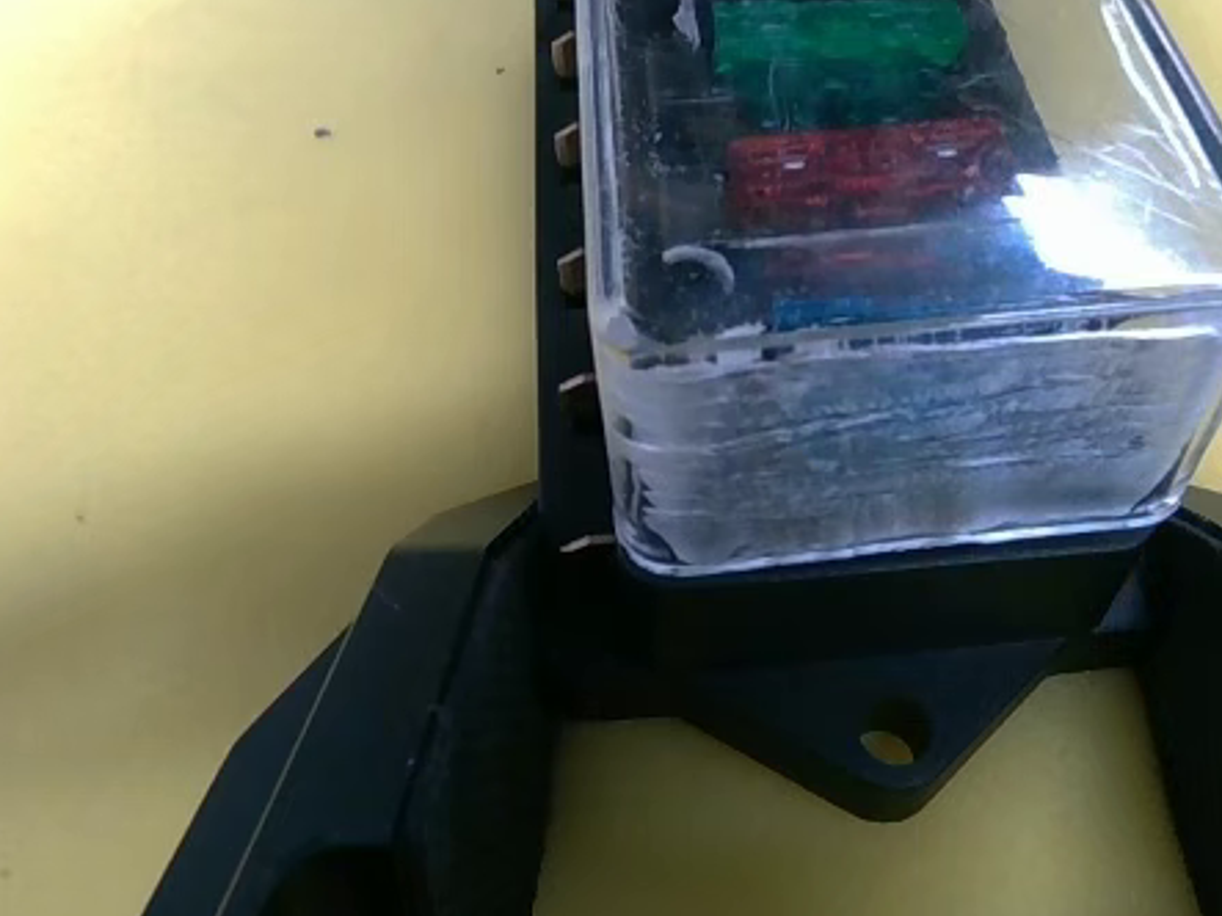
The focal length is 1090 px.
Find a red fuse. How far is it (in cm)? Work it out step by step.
Position in the image: (906, 172)
Endpoints: (727, 190), (1010, 165)
Apparent size = sqrt((1010 - 727)^2 + (190 - 165)^2) = 284 px
Real size: about 1.9 cm
Depth = focal length * real size / apparent size = 1090 * 1.9 / 284 = 7.3 cm
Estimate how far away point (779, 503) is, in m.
0.071
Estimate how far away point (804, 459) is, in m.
0.069
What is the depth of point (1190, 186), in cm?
7.0
